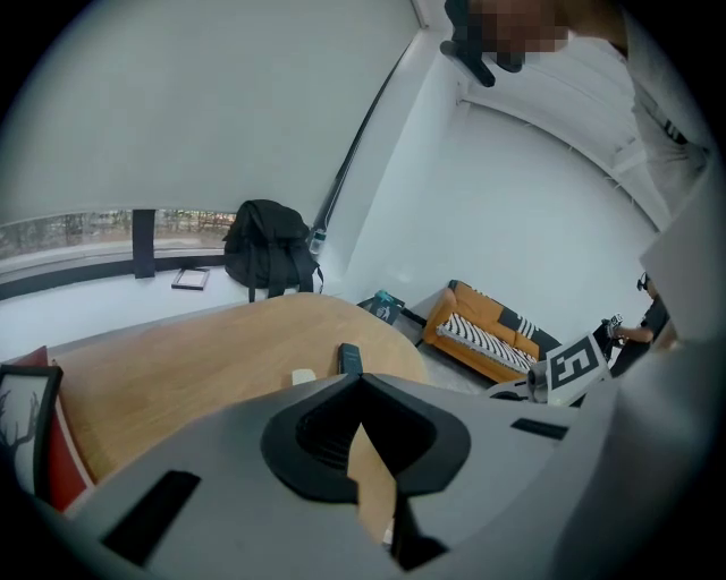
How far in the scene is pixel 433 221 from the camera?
5.394 feet

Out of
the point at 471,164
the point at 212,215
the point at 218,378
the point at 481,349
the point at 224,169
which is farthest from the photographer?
the point at 471,164

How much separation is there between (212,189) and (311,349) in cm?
61.3

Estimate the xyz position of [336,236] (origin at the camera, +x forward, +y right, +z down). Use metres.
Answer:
(1.029, -0.139, -0.346)

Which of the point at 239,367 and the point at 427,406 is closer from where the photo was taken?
the point at 427,406

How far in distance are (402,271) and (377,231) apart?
849 millimetres

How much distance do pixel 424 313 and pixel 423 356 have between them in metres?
0.648

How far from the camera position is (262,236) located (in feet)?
1.836

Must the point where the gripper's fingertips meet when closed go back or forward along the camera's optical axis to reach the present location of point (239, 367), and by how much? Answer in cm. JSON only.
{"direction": "forward", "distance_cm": 13.7}

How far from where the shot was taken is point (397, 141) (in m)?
0.765

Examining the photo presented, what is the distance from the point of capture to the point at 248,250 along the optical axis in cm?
51.1

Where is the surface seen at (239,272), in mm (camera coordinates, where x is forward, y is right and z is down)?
(523, -413, -67)

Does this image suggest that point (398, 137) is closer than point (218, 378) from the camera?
No

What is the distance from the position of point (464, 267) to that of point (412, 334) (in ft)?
2.878

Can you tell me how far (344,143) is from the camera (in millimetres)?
795

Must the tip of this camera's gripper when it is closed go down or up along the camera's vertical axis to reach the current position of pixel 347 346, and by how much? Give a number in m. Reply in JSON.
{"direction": "down", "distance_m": 0.072}

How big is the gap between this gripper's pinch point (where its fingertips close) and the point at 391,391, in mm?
31

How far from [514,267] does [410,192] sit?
1281mm

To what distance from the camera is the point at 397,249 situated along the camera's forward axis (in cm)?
176.8

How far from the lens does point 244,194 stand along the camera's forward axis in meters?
0.531

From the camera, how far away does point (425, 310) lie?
184.5cm

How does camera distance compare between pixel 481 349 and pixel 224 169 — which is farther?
pixel 481 349

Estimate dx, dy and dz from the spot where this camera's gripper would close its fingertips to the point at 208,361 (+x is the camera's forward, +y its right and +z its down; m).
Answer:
(0.113, -0.264, 0.067)

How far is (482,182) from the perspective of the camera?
4.438 feet

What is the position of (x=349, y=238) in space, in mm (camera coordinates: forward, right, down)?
(993, -53, -319)

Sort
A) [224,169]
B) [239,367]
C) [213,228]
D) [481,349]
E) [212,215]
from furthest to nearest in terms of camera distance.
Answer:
[481,349] > [213,228] > [212,215] > [224,169] > [239,367]

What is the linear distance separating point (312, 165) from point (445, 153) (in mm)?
1621
